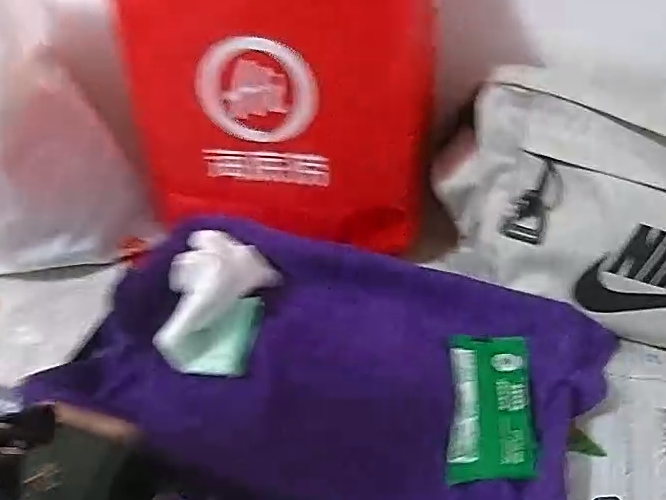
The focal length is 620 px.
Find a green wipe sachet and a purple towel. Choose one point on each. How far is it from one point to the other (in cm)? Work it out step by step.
Green wipe sachet: pixel (491, 411), depth ≈ 40.5 cm
Purple towel: pixel (355, 380), depth ≈ 42.8 cm
Gap across the image ≈ 9.4 cm
Depth gap = 42.8 - 40.5 = 2.3 cm
Total distance = sqrt(gap across the image^2 + depth gap^2) = sqrt(9.4^2 + 2.3^2) = 9.7 cm
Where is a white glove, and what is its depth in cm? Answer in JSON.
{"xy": [216, 282], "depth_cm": 42.7}
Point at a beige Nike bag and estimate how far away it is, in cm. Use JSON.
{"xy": [653, 233], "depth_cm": 40.5}
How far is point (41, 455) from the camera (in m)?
0.309
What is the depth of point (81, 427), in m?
0.324
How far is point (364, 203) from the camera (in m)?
0.467
